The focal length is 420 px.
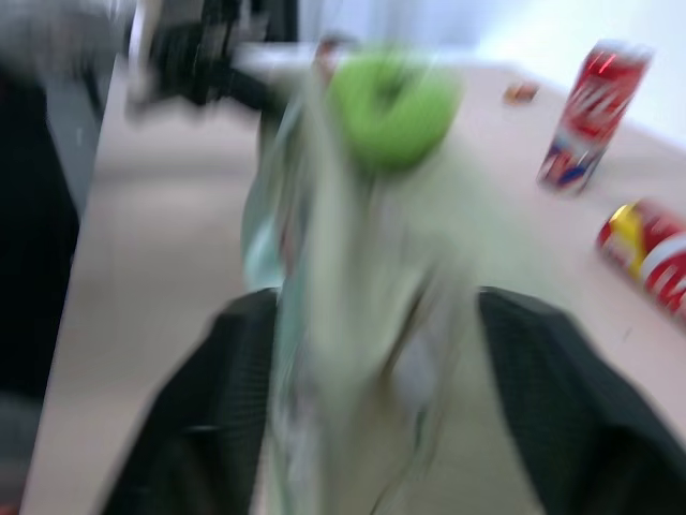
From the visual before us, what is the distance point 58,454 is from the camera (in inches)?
8.25

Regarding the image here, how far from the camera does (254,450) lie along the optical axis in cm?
7.8

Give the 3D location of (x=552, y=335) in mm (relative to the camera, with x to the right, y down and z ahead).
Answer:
(37, 14, 73)

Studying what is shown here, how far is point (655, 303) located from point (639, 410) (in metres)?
0.327

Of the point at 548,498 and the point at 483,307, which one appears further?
the point at 483,307

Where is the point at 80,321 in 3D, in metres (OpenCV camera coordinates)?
(-0.169, 0.042, 0.275)

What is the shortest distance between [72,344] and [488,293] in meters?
0.262

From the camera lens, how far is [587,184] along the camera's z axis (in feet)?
1.560

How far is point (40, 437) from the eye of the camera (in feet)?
0.705

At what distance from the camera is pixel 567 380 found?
0.217 ft

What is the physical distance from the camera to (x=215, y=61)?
0.832ft

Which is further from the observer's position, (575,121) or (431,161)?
(575,121)

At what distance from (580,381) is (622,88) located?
0.448 m

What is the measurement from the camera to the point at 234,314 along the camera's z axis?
8.0cm

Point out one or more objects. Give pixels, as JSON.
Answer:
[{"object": "lime-green fuzzy plush ring", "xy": [393, 107]}, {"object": "boxy sage-green fabric pouch", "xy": [364, 311]}]

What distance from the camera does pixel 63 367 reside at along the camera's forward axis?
247 millimetres

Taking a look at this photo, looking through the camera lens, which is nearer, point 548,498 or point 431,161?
point 548,498

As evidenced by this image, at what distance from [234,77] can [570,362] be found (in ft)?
0.818
